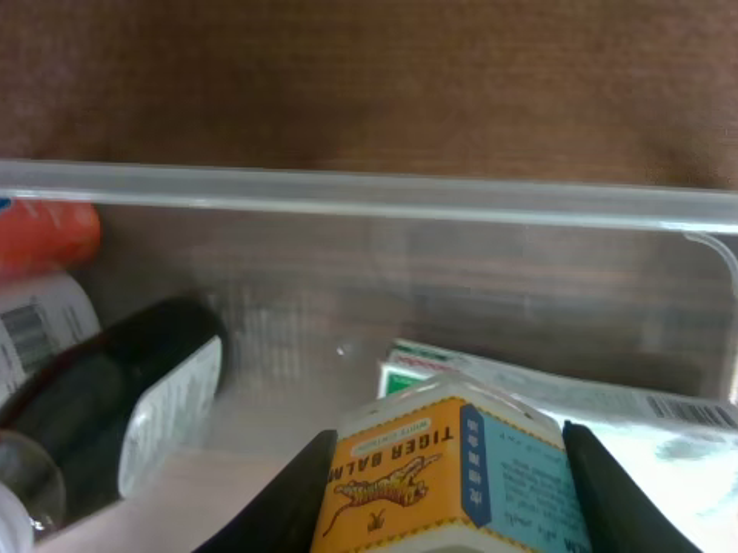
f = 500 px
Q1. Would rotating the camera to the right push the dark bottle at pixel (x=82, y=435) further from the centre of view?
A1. yes

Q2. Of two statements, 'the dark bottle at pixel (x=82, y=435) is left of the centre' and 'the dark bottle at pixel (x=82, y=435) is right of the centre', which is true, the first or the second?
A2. the first

